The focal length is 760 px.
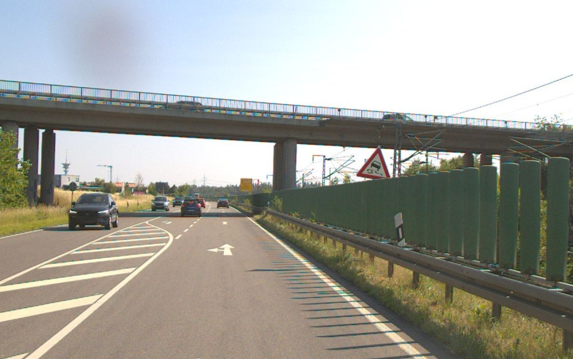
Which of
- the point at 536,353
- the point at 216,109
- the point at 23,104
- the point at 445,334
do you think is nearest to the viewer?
the point at 536,353

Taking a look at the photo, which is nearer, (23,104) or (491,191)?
(491,191)

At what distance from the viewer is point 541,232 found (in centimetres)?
850

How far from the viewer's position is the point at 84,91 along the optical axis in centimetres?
5748

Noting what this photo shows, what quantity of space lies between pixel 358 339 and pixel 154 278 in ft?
22.1

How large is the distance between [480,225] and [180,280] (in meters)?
5.85

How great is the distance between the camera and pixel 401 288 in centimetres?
1236

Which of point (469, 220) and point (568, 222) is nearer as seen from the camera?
point (568, 222)

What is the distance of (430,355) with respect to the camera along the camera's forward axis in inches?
297

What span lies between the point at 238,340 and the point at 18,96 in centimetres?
5115

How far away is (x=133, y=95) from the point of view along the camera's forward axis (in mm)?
59642

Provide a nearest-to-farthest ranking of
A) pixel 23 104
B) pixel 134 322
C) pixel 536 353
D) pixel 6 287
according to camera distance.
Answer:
pixel 536 353, pixel 134 322, pixel 6 287, pixel 23 104

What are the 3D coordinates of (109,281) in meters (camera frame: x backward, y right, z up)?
(-13.55, -3.19, -1.75)

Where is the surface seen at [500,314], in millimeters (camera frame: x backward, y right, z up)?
(-9492, 2627, -1583)

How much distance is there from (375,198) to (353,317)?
24.6 ft

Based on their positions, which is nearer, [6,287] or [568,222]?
[568,222]

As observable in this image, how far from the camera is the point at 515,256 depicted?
30.0 ft

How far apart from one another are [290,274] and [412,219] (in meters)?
2.92

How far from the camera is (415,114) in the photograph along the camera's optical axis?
72.7 m

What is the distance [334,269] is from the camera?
657 inches

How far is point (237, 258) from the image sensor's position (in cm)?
1906

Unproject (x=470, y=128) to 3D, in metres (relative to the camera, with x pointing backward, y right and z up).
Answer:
(-73.45, 17.43, 4.58)

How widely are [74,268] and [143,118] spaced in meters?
47.0
